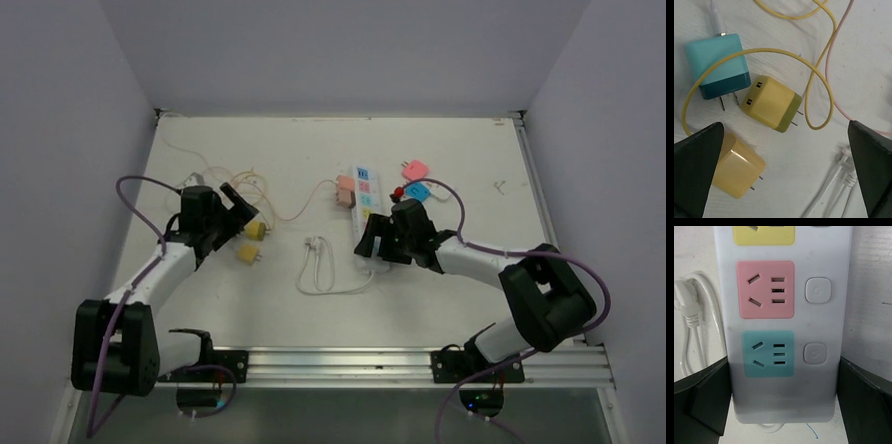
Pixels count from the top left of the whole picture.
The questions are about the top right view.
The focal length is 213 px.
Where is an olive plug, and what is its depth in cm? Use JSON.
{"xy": [771, 102], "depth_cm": 19.1}
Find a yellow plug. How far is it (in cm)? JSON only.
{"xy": [737, 166], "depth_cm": 18.2}
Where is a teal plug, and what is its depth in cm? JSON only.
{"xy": [721, 74], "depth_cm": 16.2}
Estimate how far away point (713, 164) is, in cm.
13.0
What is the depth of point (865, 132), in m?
0.116
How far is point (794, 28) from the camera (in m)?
0.222
